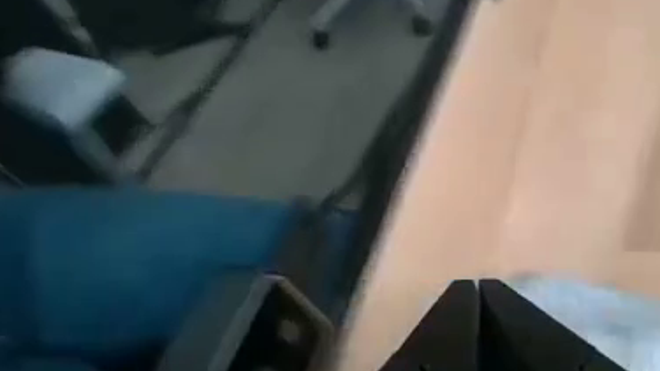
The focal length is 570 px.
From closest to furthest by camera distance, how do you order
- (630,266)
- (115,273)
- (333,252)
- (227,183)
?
(630,266)
(333,252)
(115,273)
(227,183)

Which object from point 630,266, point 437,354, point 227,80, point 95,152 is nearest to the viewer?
point 437,354

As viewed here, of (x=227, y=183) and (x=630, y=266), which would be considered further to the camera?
(x=227, y=183)

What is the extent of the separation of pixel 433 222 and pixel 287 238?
64 millimetres

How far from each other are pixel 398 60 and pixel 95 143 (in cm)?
113.0

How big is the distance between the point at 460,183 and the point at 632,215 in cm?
7.6

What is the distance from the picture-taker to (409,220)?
25.1cm

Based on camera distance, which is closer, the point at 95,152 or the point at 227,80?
the point at 95,152

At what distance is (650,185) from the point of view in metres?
0.21

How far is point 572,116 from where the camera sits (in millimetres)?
250

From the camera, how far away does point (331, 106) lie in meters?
1.73

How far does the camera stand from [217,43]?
7.642 ft

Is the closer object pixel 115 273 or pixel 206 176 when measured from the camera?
pixel 115 273

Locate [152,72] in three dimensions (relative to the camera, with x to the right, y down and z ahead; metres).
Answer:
(-0.671, -0.432, 2.357)

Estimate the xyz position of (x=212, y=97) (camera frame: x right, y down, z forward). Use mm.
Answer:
(-390, -298, 2049)

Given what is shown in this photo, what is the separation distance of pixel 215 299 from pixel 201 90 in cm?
199.5

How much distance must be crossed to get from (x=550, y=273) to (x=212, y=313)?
119 mm

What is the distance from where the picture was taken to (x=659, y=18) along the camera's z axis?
270 mm

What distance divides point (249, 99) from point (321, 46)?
1.006 feet

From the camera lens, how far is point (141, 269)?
0.64m

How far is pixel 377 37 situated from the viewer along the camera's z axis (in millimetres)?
1901

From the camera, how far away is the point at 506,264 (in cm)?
21.4

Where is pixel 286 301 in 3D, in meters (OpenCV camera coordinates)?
(-0.014, 0.039, 0.196)
